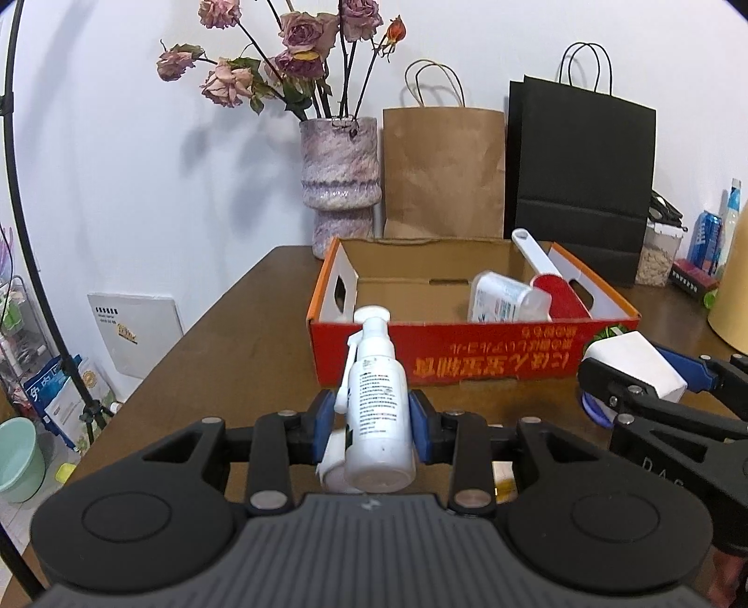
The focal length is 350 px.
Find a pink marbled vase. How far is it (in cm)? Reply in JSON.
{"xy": [341, 186], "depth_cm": 50.7}
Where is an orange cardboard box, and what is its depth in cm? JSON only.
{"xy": [419, 279], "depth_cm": 50.6}
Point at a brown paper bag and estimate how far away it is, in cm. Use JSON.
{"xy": [442, 155], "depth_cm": 51.8}
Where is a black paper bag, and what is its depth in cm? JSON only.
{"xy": [580, 148], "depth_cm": 42.9}
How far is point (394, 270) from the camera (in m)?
0.500
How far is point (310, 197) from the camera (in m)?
0.526
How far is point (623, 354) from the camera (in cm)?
15.2
